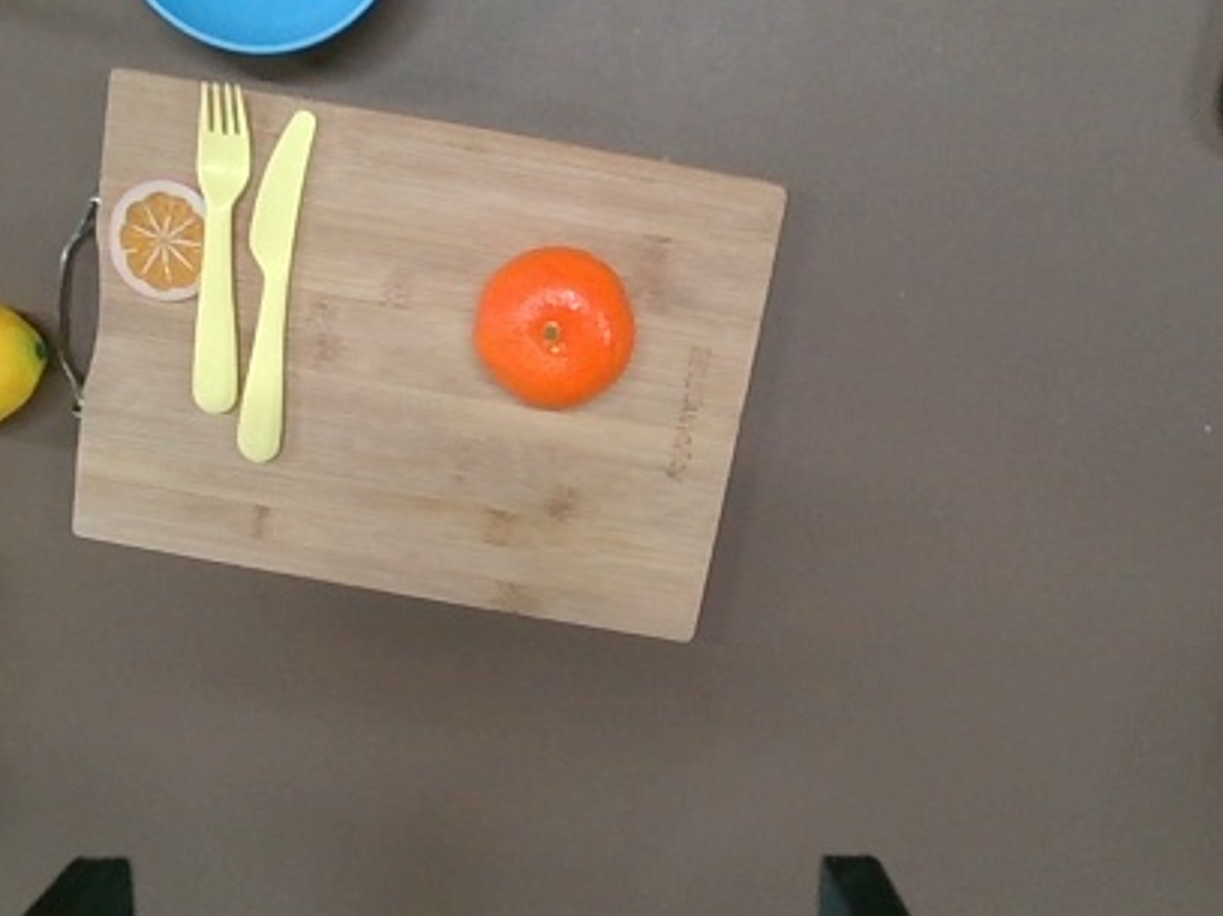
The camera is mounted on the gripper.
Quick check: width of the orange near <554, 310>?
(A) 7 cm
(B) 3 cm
(A)
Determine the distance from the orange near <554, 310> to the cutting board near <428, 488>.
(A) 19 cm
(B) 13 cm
(B)
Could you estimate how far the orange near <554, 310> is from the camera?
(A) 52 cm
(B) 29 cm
(A)
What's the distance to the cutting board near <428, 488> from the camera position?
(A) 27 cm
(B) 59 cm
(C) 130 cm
(B)
